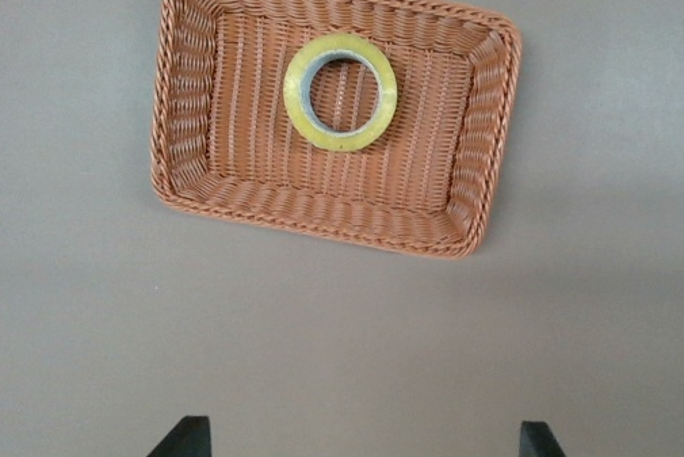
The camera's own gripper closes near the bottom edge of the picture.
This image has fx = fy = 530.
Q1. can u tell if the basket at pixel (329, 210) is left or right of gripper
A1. left

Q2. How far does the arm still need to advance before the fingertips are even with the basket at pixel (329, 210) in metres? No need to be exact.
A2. 0.41 m

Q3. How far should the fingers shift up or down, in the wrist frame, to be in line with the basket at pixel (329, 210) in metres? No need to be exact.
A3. 0.07 m up

